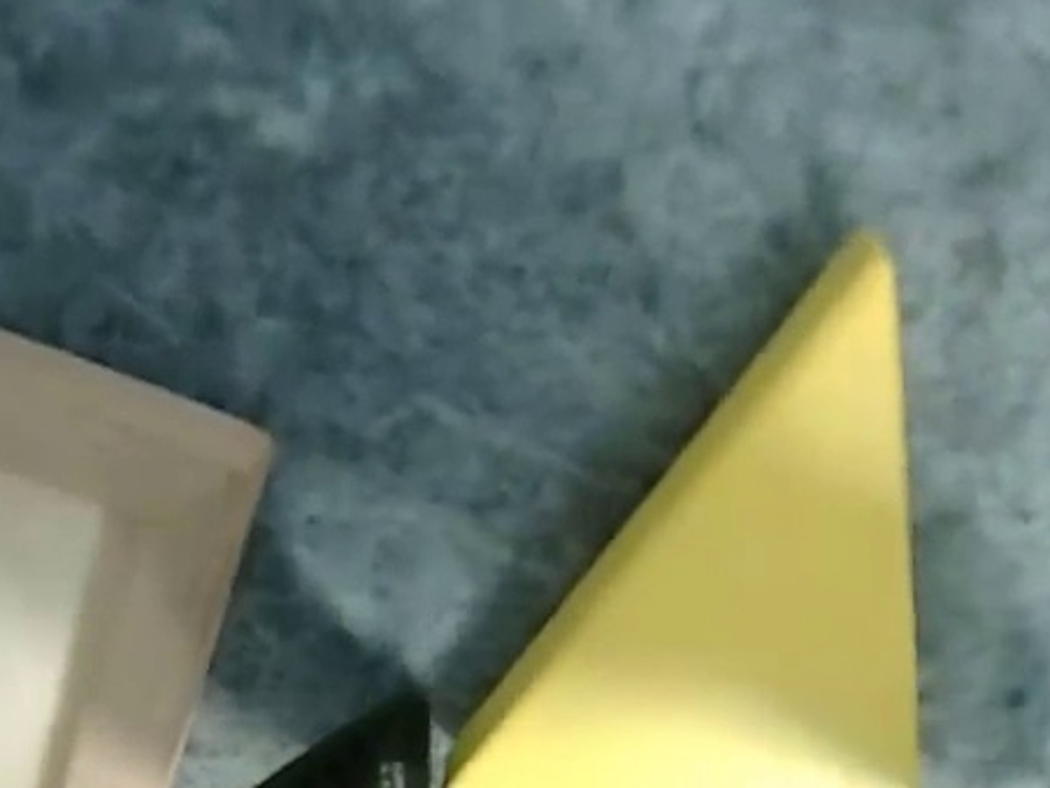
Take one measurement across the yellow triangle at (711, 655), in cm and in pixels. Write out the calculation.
Real size ~ 3.9 cm
Endpoints: (516, 663), (910, 647)
Size in pixels = sqrt((910 - 516)**2 + (663 - 647)**2) = 394 px
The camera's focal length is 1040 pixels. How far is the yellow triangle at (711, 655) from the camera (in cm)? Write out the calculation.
Distance = focal length * real size / size in pixels = 1040 * 3.9 / 394 = 10.3 cm
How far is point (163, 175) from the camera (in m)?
0.09
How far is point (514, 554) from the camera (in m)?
0.11
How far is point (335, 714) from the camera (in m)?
0.12
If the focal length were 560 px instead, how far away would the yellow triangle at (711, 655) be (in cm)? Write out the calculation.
Distance = focal length * real size / size in pixels = 560 * 3.9 / 394 = 5.5 cm
